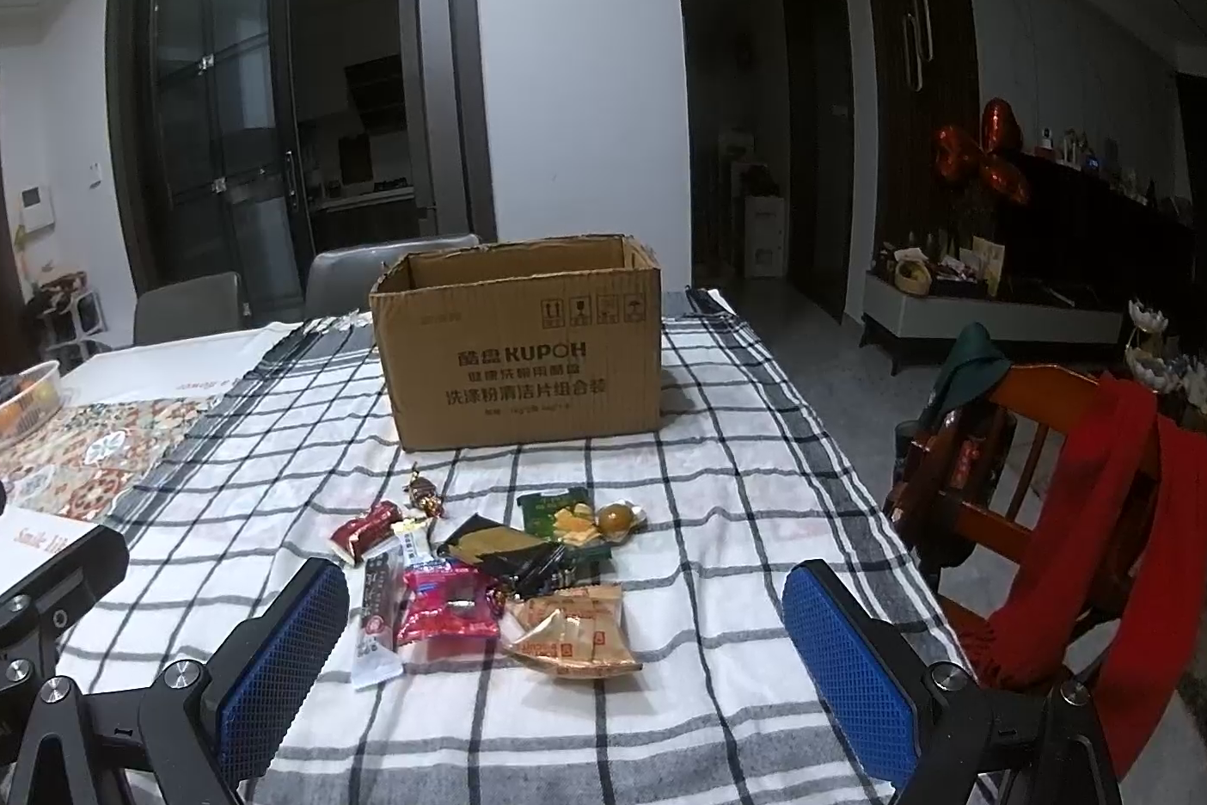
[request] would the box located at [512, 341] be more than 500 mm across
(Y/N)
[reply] N
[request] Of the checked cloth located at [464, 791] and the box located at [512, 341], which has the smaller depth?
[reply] the checked cloth
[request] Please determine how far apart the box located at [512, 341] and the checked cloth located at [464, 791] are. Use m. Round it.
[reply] 0.32 m
